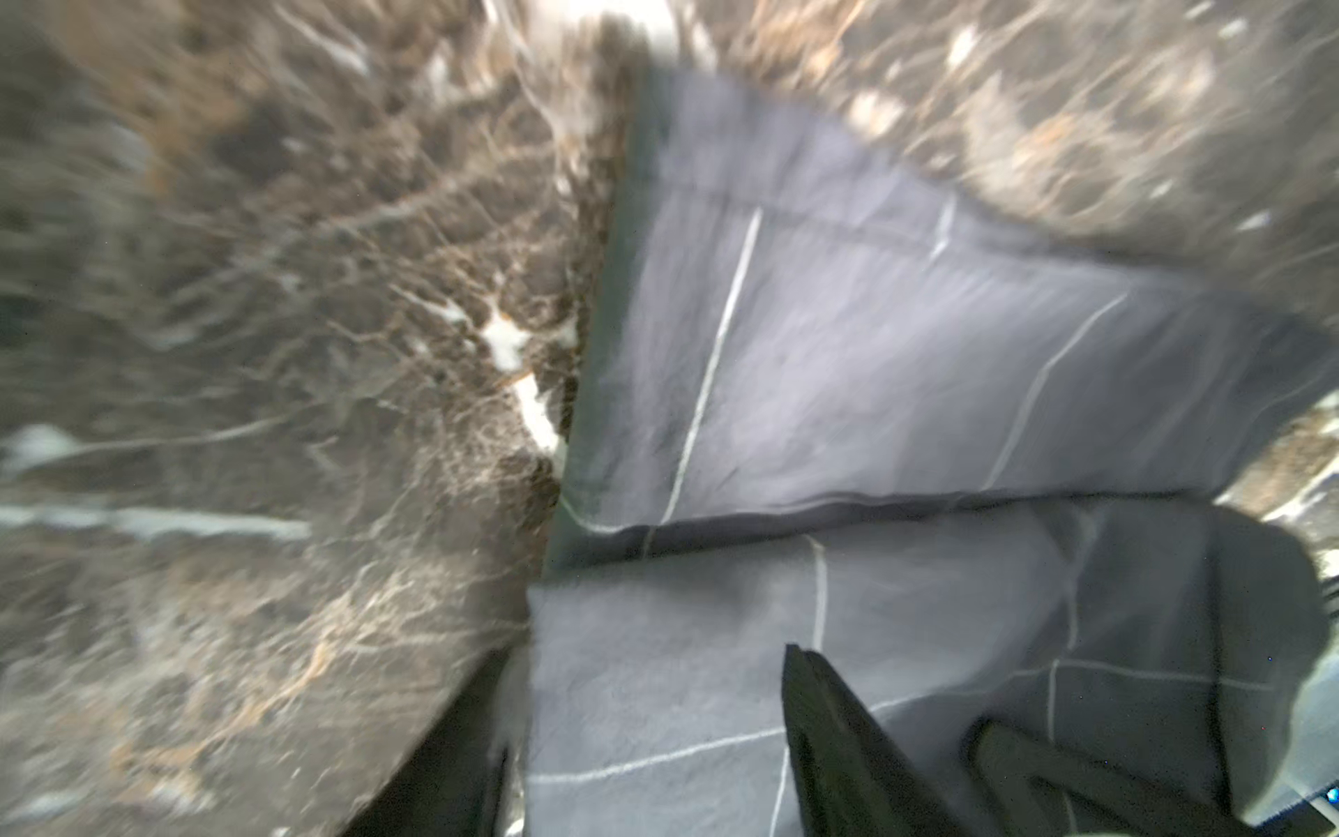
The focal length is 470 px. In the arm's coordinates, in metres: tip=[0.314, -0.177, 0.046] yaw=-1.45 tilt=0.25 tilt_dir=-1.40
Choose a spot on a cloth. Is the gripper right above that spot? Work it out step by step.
Cloth: pixel (918, 425)
Going straight down, the gripper lands at: (630, 557)
Offset right in the image ~ 0.070 m
Offset up in the image ~ 0.033 m
Image right, in the arm's axes = (cos(yaw), sin(yaw)) = (cos(-1.45), sin(-1.45)) = (0.121, -0.993)
Image up, in the arm's axes = (-sin(yaw), cos(yaw)) = (0.993, 0.121)
Move = offset right * image right + offset up * image up = 0.070 * (0.121, -0.993) + 0.033 * (0.993, 0.121) = (0.041, -0.066) m
Target = tip + move = (0.314, -0.177) + (0.041, -0.066) = (0.355, -0.243) m
Length of the move = sqrt(0.041**2 + (-0.066)**2) = 0.078 m
Lined up (within 0.02 m)? 0.078 >= 0.02, so no
